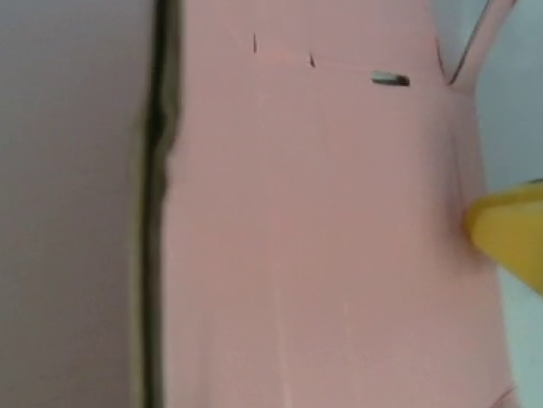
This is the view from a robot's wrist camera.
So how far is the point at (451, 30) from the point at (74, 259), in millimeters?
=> 225 millimeters
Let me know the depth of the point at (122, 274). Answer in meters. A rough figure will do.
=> 0.13 meters
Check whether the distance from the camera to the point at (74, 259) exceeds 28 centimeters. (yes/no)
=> no
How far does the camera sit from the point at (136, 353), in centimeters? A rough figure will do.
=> 13 centimeters
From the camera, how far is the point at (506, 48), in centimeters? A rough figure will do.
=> 35 centimeters
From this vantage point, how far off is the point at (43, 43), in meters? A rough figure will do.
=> 0.12 meters
